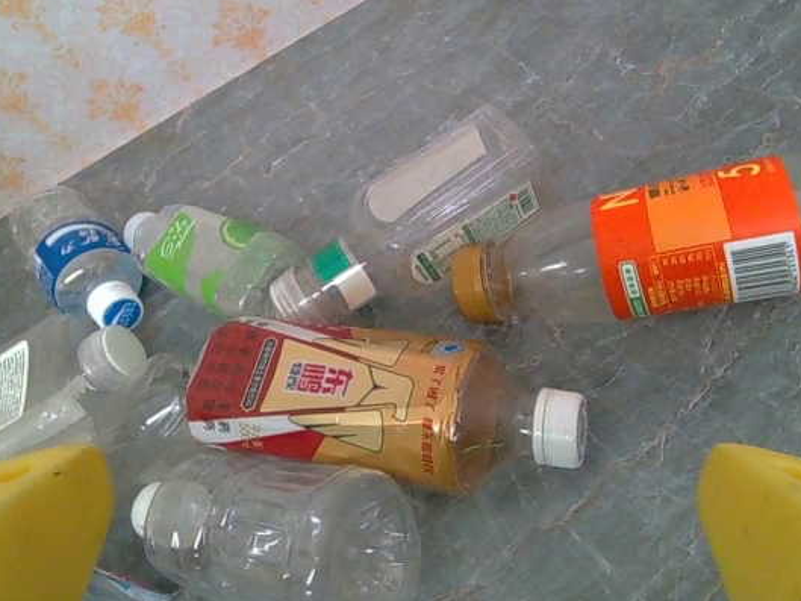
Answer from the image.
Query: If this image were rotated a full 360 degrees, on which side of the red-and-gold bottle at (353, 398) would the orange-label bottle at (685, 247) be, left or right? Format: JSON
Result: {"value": "right"}
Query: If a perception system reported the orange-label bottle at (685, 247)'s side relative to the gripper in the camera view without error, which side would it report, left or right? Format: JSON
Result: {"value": "right"}
